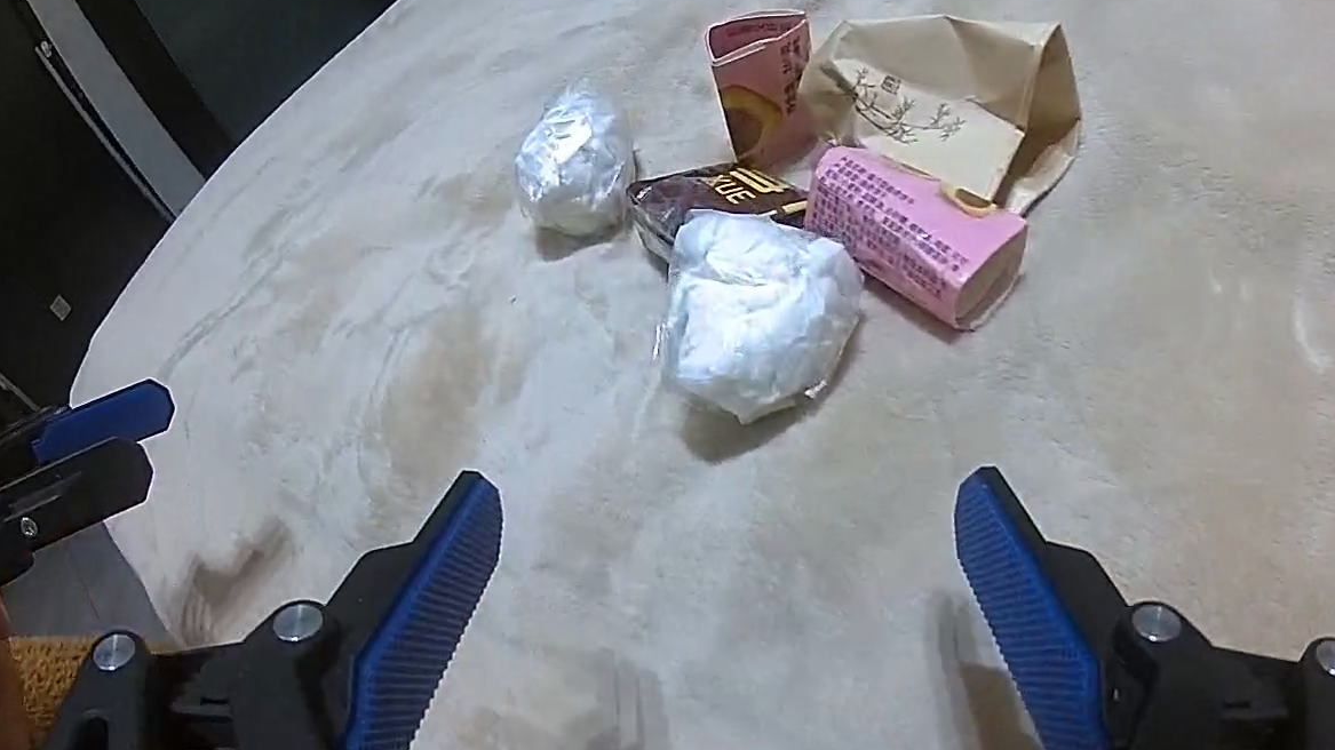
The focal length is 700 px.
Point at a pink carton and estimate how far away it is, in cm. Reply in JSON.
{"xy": [760, 52], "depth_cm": 23.9}
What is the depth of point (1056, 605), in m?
0.078
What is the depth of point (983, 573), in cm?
10.5
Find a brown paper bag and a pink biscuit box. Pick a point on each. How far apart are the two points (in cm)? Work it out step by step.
Brown paper bag: at (975, 103), depth ≈ 22.2 cm
Pink biscuit box: at (944, 248), depth ≈ 18.4 cm
Offset across the image ≈ 5.9 cm
Depth offset = 22.2 − 18.4 = 3.8 cm
Total distance = √(offset across the image² + depth offset²) = √(5.9² + 3.8²) = 7.0 cm
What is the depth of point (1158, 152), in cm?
21.2
